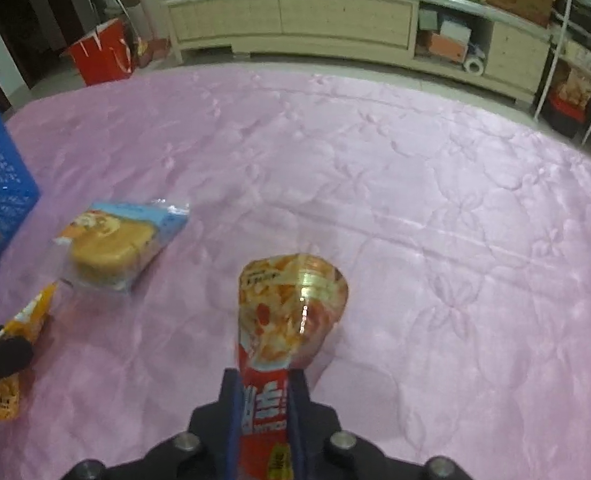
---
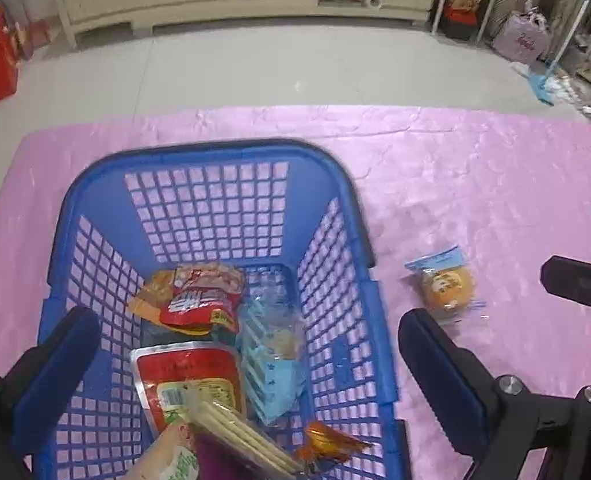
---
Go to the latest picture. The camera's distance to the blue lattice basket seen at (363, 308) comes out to 7 in.
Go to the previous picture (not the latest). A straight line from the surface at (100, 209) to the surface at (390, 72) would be 55 in long.
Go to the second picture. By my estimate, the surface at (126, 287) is 10 in from the camera.
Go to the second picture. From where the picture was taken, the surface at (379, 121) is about 17 in away.
